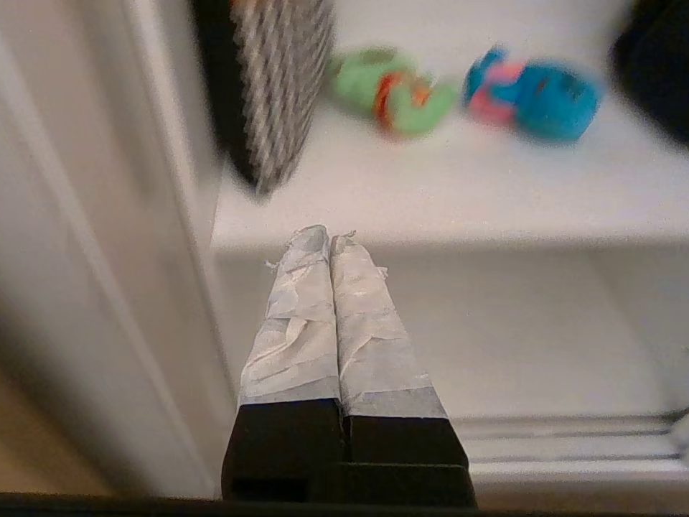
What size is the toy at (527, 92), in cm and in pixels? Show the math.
Actual size ≈ 16.0 cm
Endpoints: (468, 72), (594, 116)
Size in pixels = √((594 - 468)² + (116 - 72)²) = 133 px
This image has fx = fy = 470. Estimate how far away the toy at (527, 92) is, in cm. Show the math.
Depth = focal length · actual size / size in pixels = 470 · 16.0 / 133 = 56.5 cm
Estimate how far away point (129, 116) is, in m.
0.377
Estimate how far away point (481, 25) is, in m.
0.790
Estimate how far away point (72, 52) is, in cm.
30.5
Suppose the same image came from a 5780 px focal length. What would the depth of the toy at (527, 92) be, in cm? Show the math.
Depth = focal length · actual size / size in pixels = 5780 · 16.0 / 133 = 695.3 cm
